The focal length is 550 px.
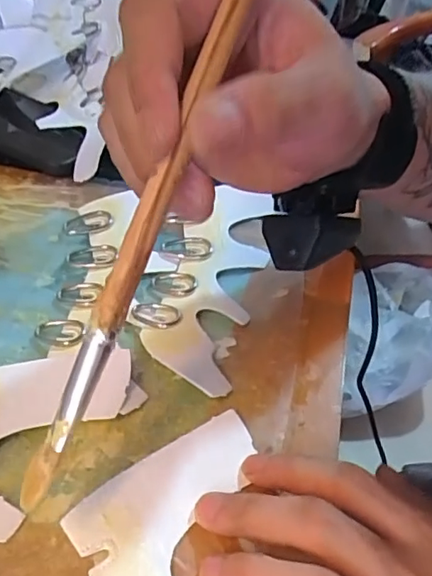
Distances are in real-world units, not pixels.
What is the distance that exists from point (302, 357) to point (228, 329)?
0.145 feet

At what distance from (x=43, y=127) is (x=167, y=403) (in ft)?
0.977

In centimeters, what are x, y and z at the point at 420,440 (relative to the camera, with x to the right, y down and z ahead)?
(49.6, 38.2, 133.5)

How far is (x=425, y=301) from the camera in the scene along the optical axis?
4.151ft

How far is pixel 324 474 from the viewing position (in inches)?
8.61

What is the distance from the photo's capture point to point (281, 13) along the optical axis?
0.203 m

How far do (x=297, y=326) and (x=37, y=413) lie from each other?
0.156 m

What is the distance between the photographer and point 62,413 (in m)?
0.183

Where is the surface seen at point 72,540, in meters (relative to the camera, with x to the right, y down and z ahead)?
(-0.058, 0.104, 0.209)

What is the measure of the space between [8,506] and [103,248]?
0.581ft

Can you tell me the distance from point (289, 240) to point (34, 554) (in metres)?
0.191

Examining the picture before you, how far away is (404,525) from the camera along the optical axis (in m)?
0.204

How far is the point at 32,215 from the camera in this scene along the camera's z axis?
382 mm

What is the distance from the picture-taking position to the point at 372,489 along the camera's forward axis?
8.33 inches

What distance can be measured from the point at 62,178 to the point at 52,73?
141 millimetres

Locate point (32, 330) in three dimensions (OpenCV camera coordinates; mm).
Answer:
(-102, 25, 297)

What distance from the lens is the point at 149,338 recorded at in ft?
0.944

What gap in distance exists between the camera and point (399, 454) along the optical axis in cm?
132.4
